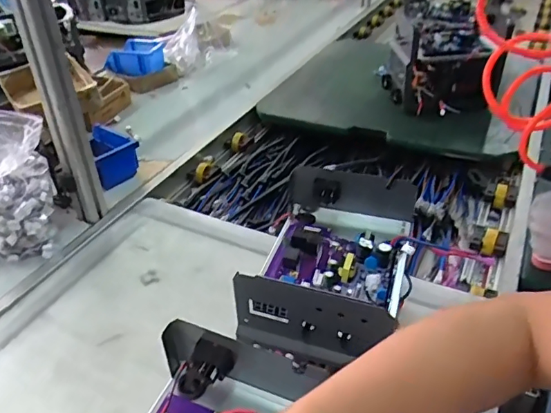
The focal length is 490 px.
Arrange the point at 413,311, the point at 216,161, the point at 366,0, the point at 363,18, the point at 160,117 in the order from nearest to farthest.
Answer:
the point at 413,311 → the point at 216,161 → the point at 160,117 → the point at 363,18 → the point at 366,0

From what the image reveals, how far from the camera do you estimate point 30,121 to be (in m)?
0.739

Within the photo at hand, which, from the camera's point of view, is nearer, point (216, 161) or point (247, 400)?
point (247, 400)

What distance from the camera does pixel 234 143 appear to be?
111.5cm

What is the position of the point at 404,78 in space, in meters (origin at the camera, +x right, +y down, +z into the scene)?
(0.292, -0.290, 1.137)

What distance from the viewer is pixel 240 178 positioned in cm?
99.0

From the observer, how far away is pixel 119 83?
4.040 ft

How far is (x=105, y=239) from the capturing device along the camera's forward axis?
78.5cm

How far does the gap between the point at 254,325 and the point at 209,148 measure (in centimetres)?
65.9

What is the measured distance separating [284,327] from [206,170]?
1.941 ft

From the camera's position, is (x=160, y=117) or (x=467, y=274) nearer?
(x=467, y=274)

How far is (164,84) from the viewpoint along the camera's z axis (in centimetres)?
134.2

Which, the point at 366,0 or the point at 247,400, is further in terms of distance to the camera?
the point at 366,0

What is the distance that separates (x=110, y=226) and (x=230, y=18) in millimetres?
1206

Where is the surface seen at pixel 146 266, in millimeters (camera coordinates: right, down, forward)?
(-202, 94, 760)

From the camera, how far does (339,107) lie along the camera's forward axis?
3.858ft

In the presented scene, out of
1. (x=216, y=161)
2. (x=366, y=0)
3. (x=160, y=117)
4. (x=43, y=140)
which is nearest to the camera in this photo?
(x=43, y=140)

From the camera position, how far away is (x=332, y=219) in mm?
635

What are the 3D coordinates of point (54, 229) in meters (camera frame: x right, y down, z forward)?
(-0.364, 0.038, 0.794)

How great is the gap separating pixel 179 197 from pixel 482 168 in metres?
0.625

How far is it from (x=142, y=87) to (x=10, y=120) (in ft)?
1.995

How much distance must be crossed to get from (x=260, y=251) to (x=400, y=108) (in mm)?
550

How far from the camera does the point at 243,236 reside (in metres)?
0.805
